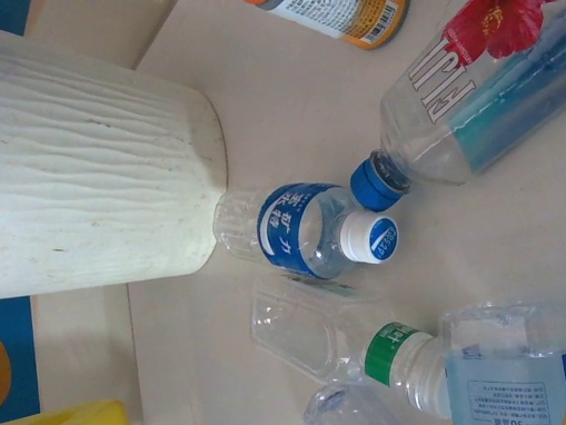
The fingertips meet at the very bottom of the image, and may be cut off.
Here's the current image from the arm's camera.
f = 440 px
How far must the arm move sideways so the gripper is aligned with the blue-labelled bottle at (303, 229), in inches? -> 1.0 inches to the left, more or less.
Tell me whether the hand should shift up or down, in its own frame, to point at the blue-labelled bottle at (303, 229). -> It's down.
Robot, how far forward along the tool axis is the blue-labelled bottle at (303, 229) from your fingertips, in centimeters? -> About 17.9 centimeters, forward only.
